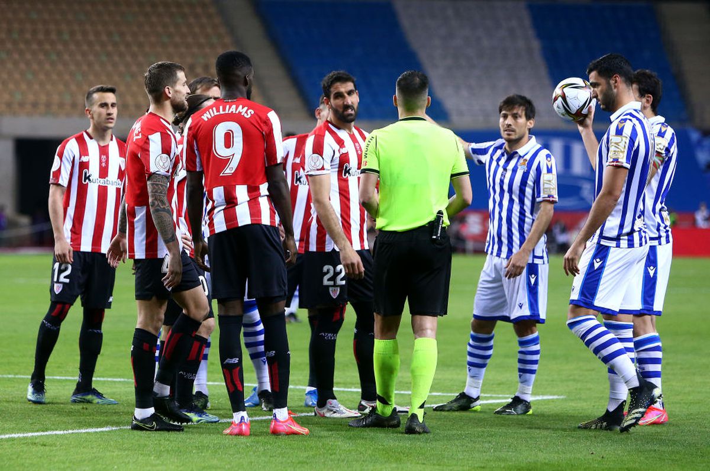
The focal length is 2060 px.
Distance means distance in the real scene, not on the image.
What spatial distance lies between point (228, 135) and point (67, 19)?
205ft

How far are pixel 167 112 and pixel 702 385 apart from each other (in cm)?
658

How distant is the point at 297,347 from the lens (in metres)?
23.6

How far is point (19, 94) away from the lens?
69.6 metres

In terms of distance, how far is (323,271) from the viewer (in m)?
14.5

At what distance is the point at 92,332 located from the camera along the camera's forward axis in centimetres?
1588

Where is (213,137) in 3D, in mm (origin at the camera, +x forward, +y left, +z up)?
(12219, 841, 581)

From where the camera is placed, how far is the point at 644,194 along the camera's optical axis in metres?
13.4

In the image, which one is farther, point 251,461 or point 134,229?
point 134,229

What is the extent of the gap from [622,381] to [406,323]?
54.1 ft

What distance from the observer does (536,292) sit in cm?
1504

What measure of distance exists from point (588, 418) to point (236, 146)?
3631 mm

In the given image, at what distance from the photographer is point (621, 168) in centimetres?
1266

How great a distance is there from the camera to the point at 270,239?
12.3 m

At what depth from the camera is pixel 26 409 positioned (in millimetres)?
14164

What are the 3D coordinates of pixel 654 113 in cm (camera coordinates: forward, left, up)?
(1466, -213, 87)

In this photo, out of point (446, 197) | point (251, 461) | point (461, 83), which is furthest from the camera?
point (461, 83)

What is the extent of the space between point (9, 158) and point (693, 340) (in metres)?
45.3

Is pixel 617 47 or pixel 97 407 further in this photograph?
pixel 617 47

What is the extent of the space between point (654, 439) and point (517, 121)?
3.65m

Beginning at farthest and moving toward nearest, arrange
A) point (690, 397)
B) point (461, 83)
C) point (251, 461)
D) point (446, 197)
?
point (461, 83)
point (690, 397)
point (446, 197)
point (251, 461)

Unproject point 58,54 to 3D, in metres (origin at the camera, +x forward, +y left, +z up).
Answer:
(72.19, 10.38, 6.36)

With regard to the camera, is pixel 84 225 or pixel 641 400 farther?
pixel 84 225
